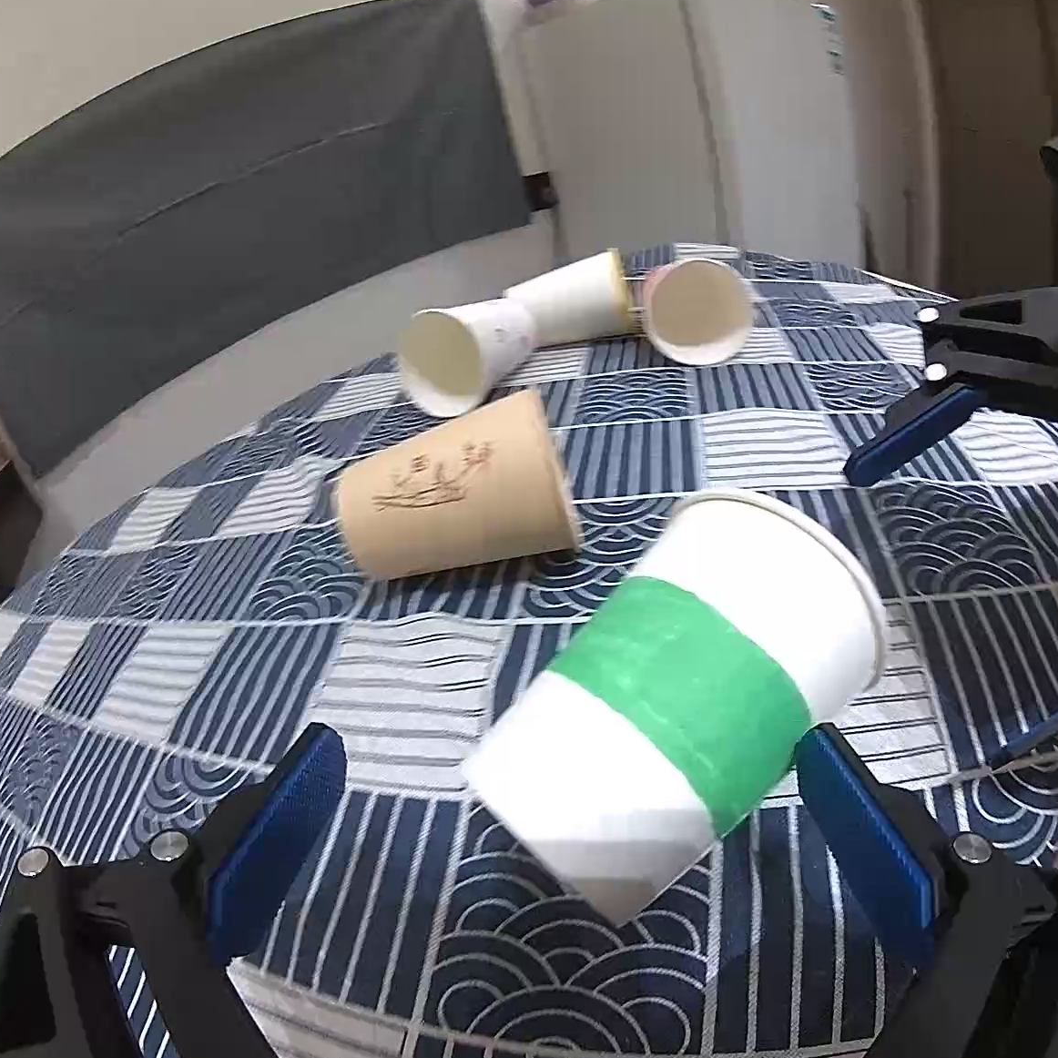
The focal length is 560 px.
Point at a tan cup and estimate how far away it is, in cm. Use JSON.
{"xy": [471, 490], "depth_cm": 19.1}
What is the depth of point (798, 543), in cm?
11.3
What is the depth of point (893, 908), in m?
0.06
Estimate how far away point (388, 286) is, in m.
0.94
